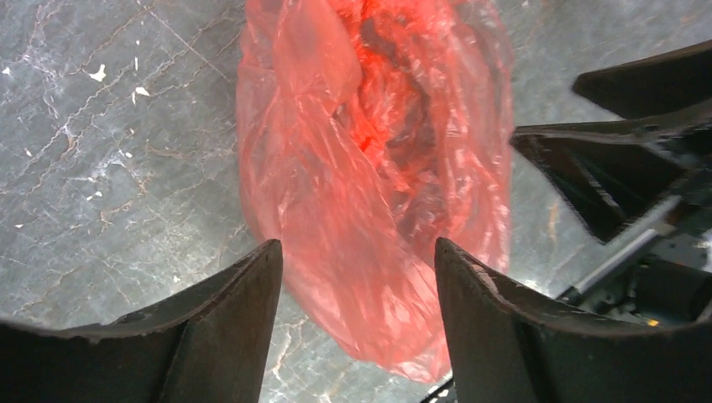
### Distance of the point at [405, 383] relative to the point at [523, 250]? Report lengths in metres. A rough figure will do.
0.16 m

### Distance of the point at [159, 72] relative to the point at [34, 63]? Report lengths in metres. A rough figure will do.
0.07 m

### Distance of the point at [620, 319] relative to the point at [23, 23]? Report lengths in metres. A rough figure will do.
0.55 m

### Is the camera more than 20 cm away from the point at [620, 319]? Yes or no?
Yes

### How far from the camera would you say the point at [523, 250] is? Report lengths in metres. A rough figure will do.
0.34 m

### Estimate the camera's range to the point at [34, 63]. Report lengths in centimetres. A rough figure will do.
22 cm

